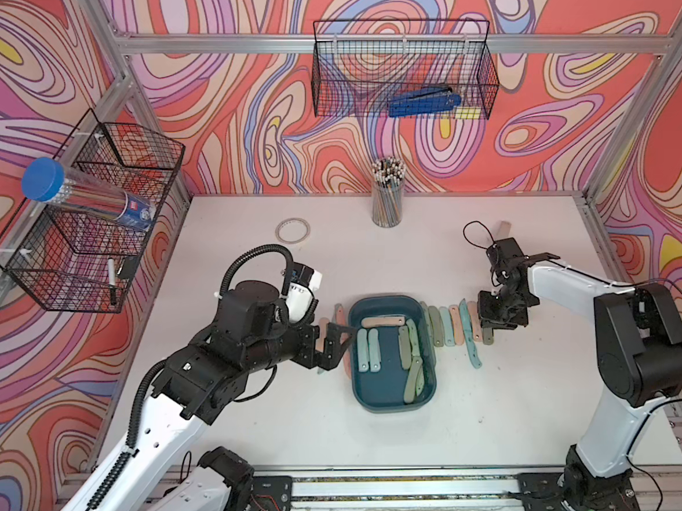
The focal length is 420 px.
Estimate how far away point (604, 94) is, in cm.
103.5
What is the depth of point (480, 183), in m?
1.25
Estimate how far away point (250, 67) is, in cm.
97.5
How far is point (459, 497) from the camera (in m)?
0.77
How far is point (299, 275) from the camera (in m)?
0.62
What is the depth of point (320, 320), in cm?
97.7
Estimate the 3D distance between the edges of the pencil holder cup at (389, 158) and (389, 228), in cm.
19.7
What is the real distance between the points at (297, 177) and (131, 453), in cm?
88.2
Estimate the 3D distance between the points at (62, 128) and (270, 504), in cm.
76.0
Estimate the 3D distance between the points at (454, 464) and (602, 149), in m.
0.90
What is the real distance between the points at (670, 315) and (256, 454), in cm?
74.9
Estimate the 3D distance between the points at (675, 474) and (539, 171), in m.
0.77
